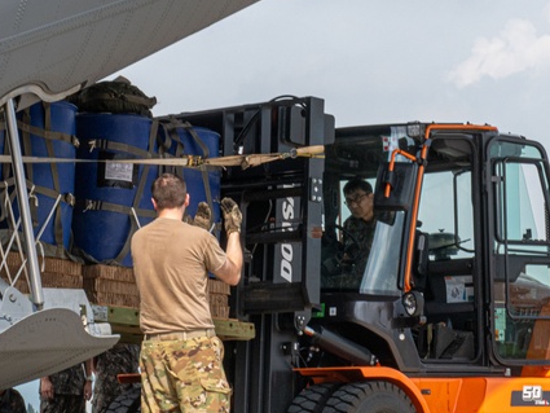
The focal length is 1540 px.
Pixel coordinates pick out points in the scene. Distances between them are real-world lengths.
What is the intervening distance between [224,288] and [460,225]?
81.2 inches

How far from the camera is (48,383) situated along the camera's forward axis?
36.5ft

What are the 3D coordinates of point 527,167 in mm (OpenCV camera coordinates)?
(1806, -281, 11139)

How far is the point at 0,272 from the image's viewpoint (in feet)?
25.6

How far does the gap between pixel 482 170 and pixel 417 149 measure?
0.61 m

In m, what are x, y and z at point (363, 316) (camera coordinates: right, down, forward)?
(0.57, 0.72, 10.17)

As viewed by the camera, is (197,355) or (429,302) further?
(429,302)

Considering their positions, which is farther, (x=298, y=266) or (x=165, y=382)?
(x=298, y=266)

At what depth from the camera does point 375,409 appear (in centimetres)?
979

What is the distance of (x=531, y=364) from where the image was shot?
36.3 feet

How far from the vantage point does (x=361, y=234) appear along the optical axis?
10.4 m

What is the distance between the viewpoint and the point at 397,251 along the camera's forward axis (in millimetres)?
10341

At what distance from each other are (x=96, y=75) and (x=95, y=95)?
2.75 ft

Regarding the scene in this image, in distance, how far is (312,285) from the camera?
382 inches

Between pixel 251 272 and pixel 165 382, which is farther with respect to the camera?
pixel 251 272

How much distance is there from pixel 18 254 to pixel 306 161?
245cm

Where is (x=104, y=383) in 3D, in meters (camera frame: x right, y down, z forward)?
(-1.33, 1.38, 12.02)

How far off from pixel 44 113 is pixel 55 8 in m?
1.03

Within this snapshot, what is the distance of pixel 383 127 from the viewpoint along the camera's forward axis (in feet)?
34.6

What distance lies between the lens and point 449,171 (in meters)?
10.8

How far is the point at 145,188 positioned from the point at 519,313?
3470 mm
